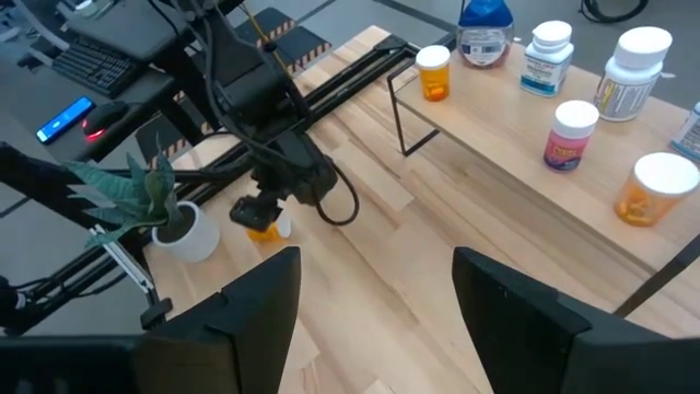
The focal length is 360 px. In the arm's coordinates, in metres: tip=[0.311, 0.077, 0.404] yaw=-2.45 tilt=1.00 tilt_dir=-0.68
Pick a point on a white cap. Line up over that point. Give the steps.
White cap: pixel (645, 42)
Spot straight below the gripper: below the image
Offset right in the image ~ 0.246 m
Offset up in the image ~ 0.283 m
Image right, in the arm's axes = (cos(yaw), sin(yaw)) = (cos(-2.45), sin(-2.45)) = (-0.770, -0.638)
Image up, in the arm's axes = (-sin(yaw), cos(yaw)) = (0.638, -0.770)
Move = offset right * image right + offset up * image up = 0.246 * (-0.770, -0.638) + 0.283 * (0.638, -0.770) = (-0.009, -0.375) m
Goal = tip + move = (0.311, 0.077) + (-0.009, -0.375) = (0.302, -0.298) m
Length of the move = sqrt((-0.009)**2 + (-0.375)**2) = 0.375 m
Lined up to begin with (within 0.02 m)? 0.375 >= 0.02, so no
